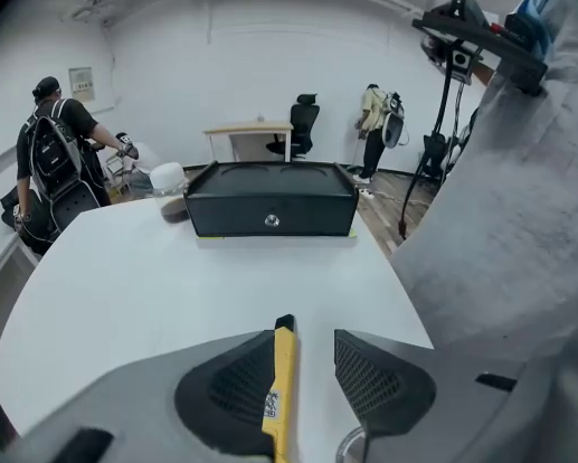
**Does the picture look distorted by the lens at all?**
Yes, it has a wide-angle, fisheye look, with the edges of the scene visibly curved and stretched.

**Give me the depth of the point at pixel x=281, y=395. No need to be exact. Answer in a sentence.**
It's roughly 10 centimetres from the lens.

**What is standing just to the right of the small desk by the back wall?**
It's a black office chair.

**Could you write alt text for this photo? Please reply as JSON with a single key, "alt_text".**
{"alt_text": "Wide-angle view over a gripper's dark jaws toward a white table with a yellow tool and a black box on it, with people wearing backpacks in a white-walled room behind."}

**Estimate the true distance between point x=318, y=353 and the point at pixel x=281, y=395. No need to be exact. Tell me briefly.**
approx 6 centimetres

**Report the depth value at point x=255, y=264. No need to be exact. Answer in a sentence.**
The camera is 23 centimetres from point x=255, y=264.

